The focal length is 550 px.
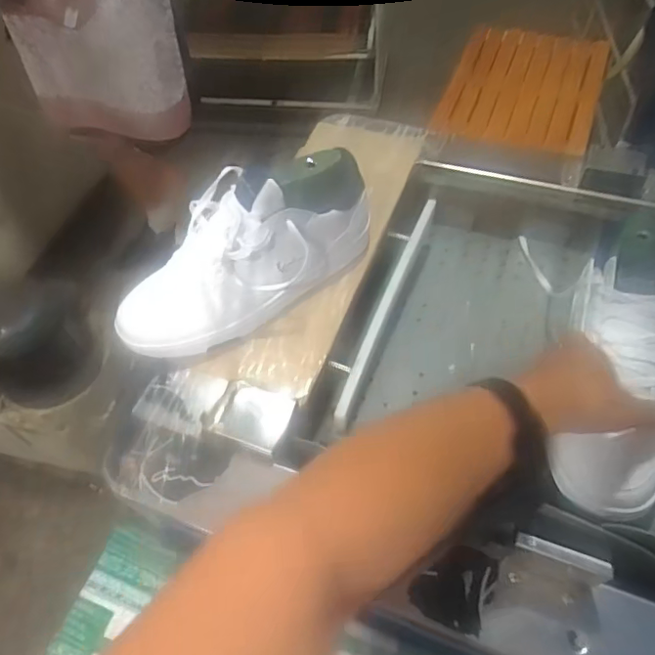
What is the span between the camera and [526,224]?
73.6 centimetres

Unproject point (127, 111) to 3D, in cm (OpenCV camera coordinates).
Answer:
(-43.7, -47.2, 120.8)

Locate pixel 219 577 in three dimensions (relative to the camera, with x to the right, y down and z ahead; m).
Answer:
(-0.042, 0.097, 0.214)

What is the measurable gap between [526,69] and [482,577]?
0.98 meters

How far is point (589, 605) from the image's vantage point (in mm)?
421

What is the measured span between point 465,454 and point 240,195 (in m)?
0.34

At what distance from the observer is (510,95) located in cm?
103.0

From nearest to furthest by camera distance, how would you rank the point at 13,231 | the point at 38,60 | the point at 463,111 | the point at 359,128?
the point at 359,128 < the point at 463,111 < the point at 38,60 < the point at 13,231

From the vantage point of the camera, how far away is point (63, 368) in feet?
3.78

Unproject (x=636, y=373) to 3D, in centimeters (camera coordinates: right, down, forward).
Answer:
(26.9, 4.0, 48.1)

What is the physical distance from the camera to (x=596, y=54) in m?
1.10

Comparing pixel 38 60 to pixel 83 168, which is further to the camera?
pixel 83 168

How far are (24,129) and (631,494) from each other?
1.63 metres

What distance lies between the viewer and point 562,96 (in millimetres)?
1026

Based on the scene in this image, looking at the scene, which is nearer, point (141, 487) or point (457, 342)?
point (141, 487)

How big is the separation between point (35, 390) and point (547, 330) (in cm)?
99.7

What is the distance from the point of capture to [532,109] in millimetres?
1012

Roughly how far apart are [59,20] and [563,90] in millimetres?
948

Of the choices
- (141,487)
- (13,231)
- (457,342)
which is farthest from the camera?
(13,231)

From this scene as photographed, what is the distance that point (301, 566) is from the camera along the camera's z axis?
0.737 ft

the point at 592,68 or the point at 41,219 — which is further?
the point at 41,219

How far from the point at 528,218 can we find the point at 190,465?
0.53 metres

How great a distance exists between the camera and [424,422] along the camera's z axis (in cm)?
30.0
